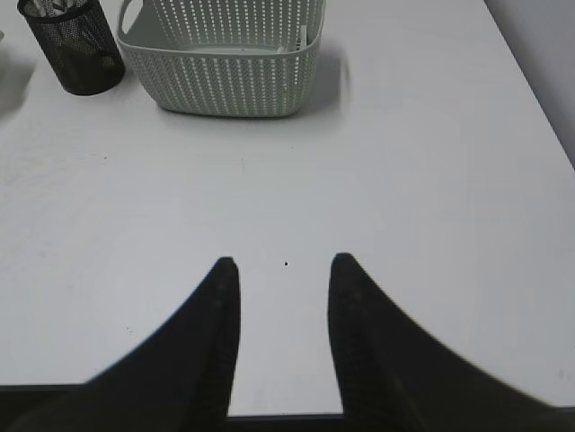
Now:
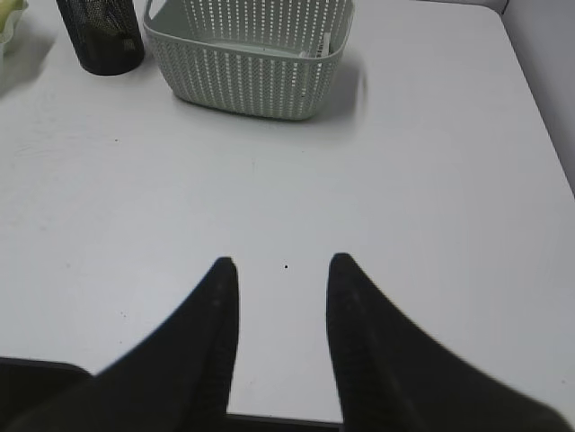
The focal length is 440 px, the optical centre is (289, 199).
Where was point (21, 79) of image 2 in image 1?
[5, 109]
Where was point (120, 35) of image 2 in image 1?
[99, 53]
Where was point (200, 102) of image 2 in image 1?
[185, 110]
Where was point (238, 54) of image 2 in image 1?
[216, 57]
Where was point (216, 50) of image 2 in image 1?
[193, 57]
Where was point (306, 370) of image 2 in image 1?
[316, 364]
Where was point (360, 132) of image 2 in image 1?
[347, 121]
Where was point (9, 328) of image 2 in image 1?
[18, 356]
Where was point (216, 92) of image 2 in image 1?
[198, 98]
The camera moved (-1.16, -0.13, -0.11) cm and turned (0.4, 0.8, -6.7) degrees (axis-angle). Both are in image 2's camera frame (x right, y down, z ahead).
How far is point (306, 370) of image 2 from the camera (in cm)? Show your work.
Match in image 1: (316, 364)
Lens distortion: small
Without the rotation = (316, 364) rotated by (-0.4, -0.8, 6.7) degrees = (290, 369)
Shift in x = 290 − 306 = -16 px
Pixels from centre = 290 − 289 = 1 px
Depth = (focal length × move right − pixels from centre × move ahead) ÷ shift = (440 × (-1.16) − 1 × (-0.11)) ÷ (-16) = (-510.4 − (-0.11)) ÷ (-16) = -510.29 ÷ (-16) = 31.9 cm
